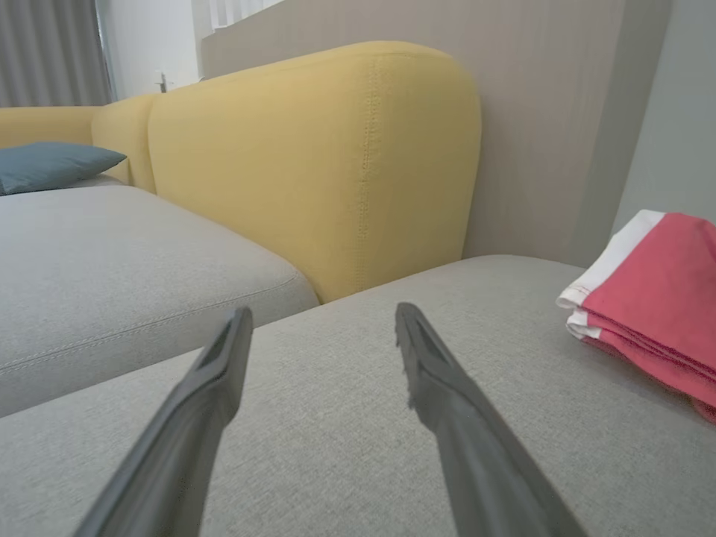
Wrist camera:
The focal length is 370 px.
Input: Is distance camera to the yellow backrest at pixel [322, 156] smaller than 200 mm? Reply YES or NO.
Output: NO.
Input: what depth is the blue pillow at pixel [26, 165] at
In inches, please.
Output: 43.8 in.
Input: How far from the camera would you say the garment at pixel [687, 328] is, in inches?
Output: 10.1 in.
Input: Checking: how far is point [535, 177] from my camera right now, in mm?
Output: 658 mm.
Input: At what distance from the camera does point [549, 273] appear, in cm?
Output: 51.2 cm.
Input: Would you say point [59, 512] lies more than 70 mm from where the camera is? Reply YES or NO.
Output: YES.
